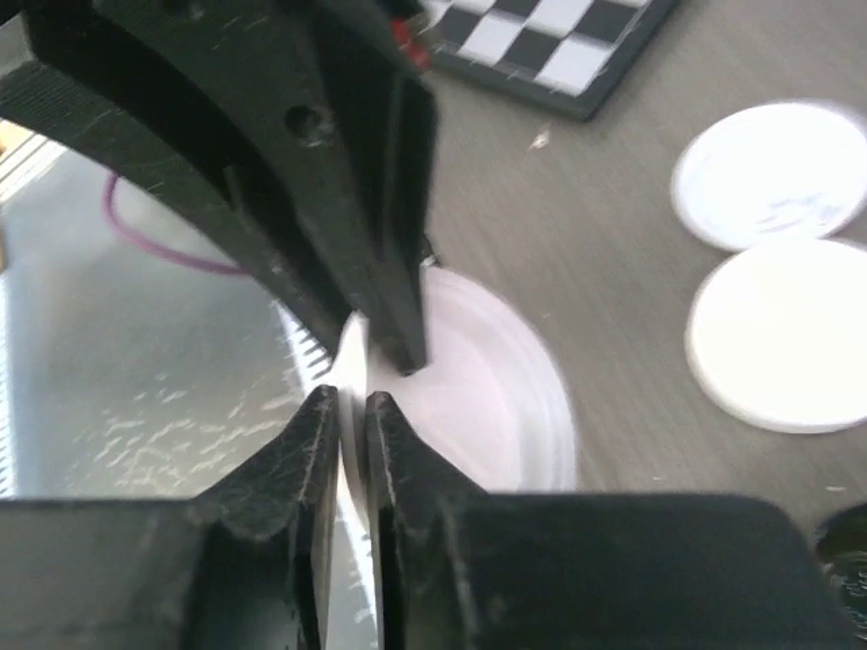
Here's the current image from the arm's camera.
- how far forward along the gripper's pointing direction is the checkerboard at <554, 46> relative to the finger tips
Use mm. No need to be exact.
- 330 mm.
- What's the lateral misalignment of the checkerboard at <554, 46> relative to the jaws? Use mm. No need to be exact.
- Right by 138 mm.
